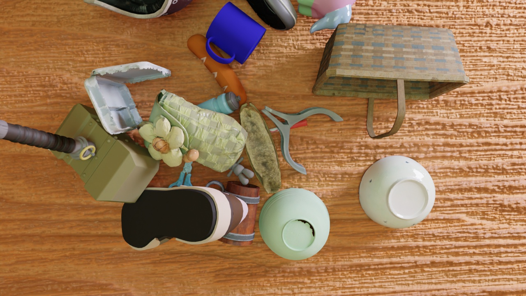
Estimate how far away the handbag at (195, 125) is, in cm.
66.7
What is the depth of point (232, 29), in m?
0.660
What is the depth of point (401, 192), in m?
0.727
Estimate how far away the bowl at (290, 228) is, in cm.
75.9
